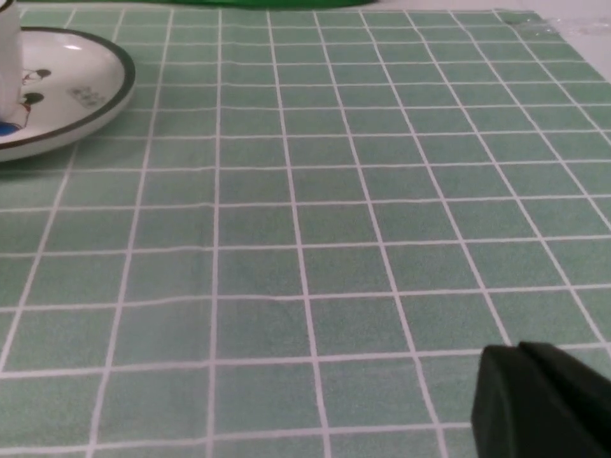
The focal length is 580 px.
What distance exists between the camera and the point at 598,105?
0.477 metres

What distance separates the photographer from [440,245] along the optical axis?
0.341 meters

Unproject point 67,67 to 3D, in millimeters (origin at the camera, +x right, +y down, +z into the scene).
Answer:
(-193, -131, 473)

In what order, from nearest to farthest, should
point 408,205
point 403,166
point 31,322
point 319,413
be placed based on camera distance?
point 319,413
point 31,322
point 408,205
point 403,166

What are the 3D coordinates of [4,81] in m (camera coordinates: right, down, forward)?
(-0.202, -0.100, 0.393)

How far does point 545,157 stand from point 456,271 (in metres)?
0.146

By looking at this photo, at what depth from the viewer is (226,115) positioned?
0.443m

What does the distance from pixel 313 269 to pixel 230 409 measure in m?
0.097

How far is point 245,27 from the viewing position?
1.870ft

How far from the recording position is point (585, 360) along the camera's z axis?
281mm

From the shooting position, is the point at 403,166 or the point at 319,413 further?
the point at 403,166

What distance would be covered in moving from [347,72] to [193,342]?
30.8 centimetres

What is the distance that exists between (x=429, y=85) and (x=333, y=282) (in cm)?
25.1

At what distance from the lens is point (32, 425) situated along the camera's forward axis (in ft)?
0.799

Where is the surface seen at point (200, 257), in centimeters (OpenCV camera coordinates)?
(-5.9, 1.6, 32.4)

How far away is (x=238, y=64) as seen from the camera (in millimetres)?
509

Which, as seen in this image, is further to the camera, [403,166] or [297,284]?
[403,166]

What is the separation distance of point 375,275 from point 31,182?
0.738ft

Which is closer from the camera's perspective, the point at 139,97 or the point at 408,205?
the point at 408,205

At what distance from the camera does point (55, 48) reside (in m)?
0.484

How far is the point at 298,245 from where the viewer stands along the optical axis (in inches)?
13.20

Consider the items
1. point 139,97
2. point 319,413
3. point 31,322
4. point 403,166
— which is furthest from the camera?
point 139,97

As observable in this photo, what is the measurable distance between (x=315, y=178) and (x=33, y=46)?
275 mm
